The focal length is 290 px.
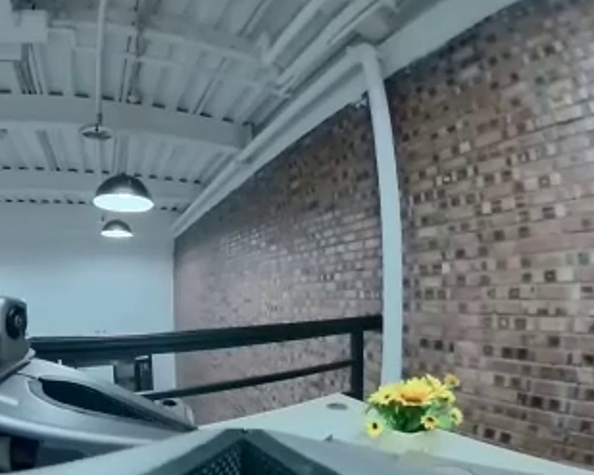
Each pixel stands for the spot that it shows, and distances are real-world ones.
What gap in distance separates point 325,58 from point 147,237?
4596 mm

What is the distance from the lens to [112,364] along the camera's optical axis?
17.230ft

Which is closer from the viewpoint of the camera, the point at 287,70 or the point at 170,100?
the point at 287,70

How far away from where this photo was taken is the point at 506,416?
3.191 ft

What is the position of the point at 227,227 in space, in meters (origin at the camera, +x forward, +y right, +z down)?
(3.494, -0.839, -0.129)

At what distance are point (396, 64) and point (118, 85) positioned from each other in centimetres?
226.3

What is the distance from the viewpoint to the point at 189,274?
4.783 meters

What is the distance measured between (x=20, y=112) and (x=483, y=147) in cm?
332.6

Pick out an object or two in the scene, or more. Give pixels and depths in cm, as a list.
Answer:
- flowers (414, 402): 50.2 cm

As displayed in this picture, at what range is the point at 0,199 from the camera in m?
3.638

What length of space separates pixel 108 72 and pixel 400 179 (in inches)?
95.86

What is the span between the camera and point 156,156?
11.730ft

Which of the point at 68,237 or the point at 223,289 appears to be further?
the point at 68,237

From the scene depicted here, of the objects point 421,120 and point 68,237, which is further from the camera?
point 68,237

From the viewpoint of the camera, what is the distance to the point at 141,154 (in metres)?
3.460

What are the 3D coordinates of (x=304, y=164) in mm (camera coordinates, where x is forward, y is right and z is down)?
(2334, 67, -582)

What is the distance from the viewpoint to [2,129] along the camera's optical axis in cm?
219.2

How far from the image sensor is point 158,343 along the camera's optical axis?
0.886 meters
